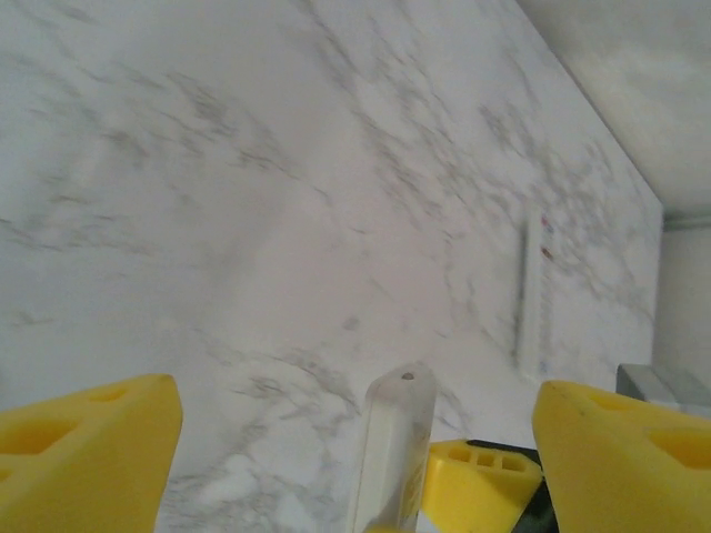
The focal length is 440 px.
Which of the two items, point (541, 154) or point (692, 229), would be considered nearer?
point (541, 154)

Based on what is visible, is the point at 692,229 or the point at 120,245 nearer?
the point at 120,245

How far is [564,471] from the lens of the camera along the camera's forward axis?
83mm

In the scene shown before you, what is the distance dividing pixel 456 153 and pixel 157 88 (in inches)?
10.75

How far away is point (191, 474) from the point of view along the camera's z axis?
250mm

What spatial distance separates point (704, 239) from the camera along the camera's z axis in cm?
80.2

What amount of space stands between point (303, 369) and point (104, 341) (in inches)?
4.97

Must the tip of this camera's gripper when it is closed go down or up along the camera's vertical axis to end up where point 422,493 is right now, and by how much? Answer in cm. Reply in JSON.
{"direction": "down", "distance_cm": 7.4}

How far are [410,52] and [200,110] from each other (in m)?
0.212

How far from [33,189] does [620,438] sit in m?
0.253

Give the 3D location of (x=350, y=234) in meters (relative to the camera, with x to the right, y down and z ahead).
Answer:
(-0.003, -0.023, 0.334)

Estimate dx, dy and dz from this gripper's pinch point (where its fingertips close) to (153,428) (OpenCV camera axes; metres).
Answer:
(-0.040, 0.002, -0.010)

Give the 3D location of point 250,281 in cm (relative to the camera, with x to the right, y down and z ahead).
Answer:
(-6.7, 1.1, 28.0)

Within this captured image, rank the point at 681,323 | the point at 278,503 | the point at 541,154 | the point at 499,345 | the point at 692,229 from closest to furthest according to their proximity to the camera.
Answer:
the point at 278,503 → the point at 499,345 → the point at 541,154 → the point at 681,323 → the point at 692,229

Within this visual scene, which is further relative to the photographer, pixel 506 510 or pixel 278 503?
pixel 278 503

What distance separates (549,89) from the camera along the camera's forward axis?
54.6 centimetres

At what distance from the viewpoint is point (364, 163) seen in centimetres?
34.6

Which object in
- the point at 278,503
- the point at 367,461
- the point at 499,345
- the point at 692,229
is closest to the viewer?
the point at 367,461

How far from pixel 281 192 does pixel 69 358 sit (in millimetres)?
157

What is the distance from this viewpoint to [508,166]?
1.569ft

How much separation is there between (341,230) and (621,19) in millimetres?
457

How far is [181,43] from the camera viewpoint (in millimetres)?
259

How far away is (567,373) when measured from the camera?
1.773 ft

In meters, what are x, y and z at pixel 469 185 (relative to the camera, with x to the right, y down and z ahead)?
(0.114, -0.078, 0.431)

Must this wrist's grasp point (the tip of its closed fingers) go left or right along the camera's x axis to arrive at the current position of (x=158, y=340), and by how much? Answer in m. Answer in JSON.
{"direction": "left", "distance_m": 0.111}

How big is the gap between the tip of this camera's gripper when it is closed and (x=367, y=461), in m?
0.073

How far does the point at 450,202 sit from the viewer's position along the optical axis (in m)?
0.411
